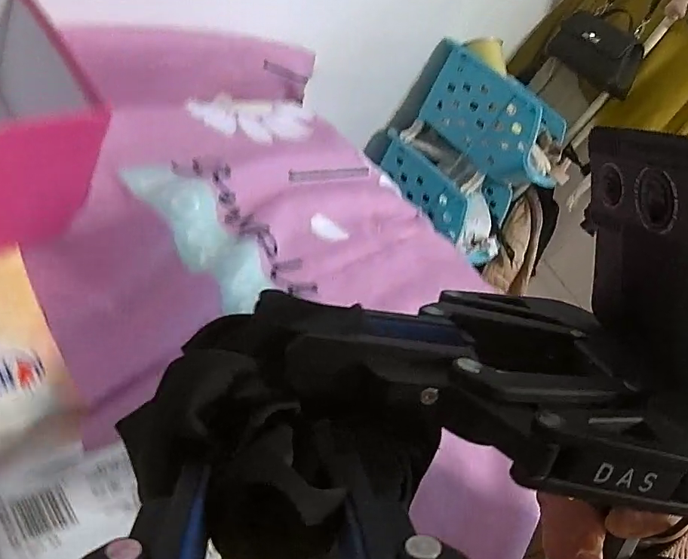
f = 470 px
(1) What's the distance from my viewpoint to the spot at pixel column 192, row 493, in mm? A rough figure will do. Leave out the unit.
Solution: 85
(2) Depth estimate for the spot at pixel column 123, row 207, please. (Unit: mm) A rough figure will do. Leave out the unit.
Solution: 260
(3) Looking at this photo, what's the depth of the spot at pixel column 403, row 85, in mm? A rough figure will do. Leave out the unit.
Solution: 750
(4) How much distance lies between the spot at pixel column 14, row 22 and the spot at pixel column 192, row 493, point to point, in mm? A rough figure will do. Leave out the unit.
Solution: 308
(5) Let me know the depth of the spot at pixel column 14, row 22. (Unit: mm) A rough figure will do. Leave out the unit.
Solution: 210
(6) What's the distance from my viewpoint to the spot at pixel column 182, row 453, in mm? A rough figure will do. Leave out the unit.
Solution: 99
